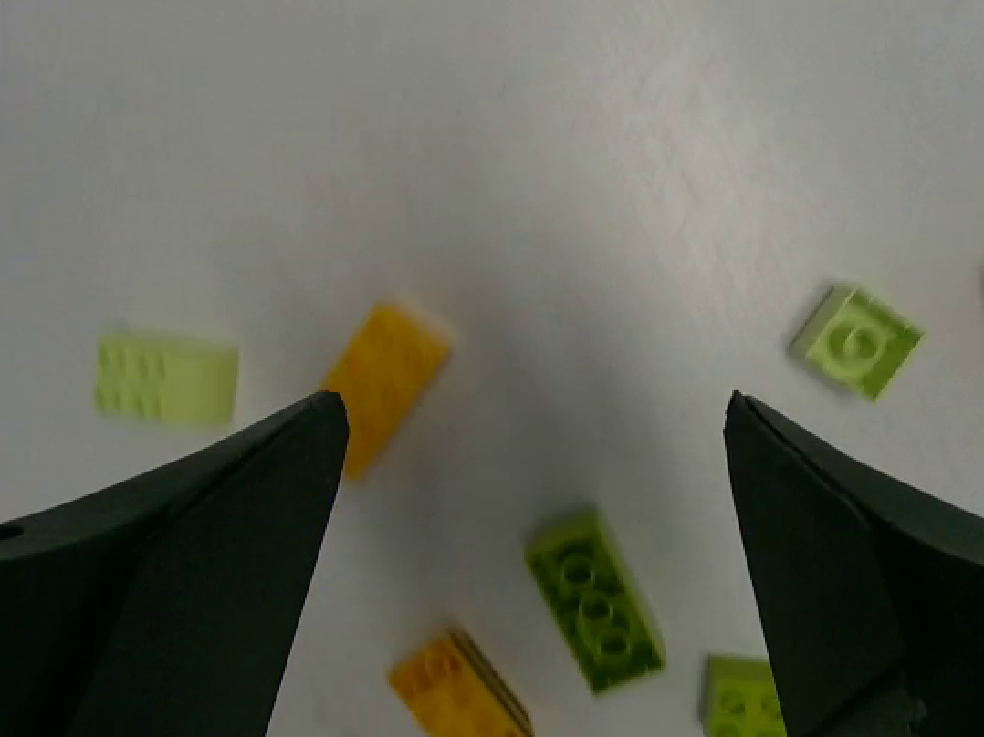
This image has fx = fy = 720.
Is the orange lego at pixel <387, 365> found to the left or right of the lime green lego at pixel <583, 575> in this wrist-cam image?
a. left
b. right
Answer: a
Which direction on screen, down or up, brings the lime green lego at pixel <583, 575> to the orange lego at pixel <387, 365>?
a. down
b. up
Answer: b
